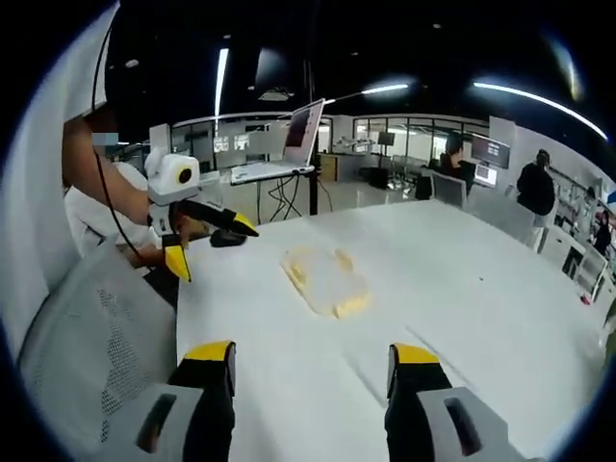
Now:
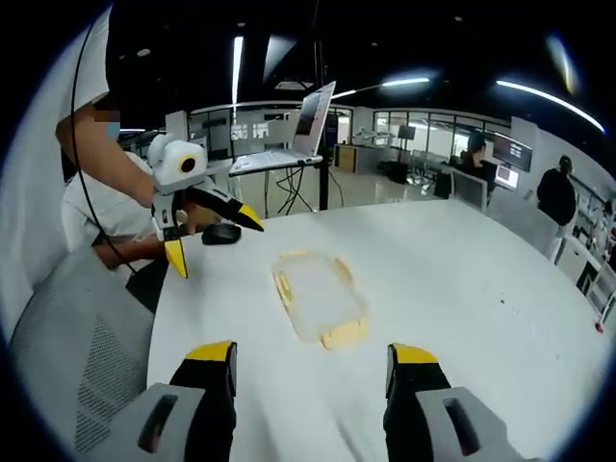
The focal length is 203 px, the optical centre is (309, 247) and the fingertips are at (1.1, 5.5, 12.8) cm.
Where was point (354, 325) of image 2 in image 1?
[359, 300]
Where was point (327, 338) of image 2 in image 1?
[339, 309]
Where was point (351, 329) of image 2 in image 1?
[357, 303]
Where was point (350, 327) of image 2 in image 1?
[356, 302]
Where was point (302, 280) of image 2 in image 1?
[311, 267]
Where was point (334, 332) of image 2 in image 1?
[344, 304]
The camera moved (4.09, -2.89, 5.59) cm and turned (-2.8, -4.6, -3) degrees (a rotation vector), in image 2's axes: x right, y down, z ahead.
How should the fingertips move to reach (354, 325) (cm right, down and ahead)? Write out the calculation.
In image 1: (359, 300)
Lens distortion: too large to triangulate
Depth ≈ 24.1 cm
Right of the camera ≈ 5.8 cm
Down from the camera ≈ 10.0 cm
Offset = (right, down, depth) - fingertips = (5.8, 10.0, 24.1) - (1.1, 5.5, 12.8) = (4.7, 4.5, 11.3) cm
If I closed now, would that point be between the fingertips? no
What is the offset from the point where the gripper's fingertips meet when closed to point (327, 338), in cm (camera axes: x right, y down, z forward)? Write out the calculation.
In image 1: (339, 309)
Lens distortion: too large to triangulate
Depth ≈ 22.9 cm
Right of the camera ≈ 2.3 cm
Down from the camera ≈ 11.1 cm
Offset = (right, down, depth) - fingertips = (2.3, 11.1, 22.9) - (1.1, 5.5, 12.8) = (1.2, 5.6, 10.1) cm
If I closed now, would that point be between the fingertips? no
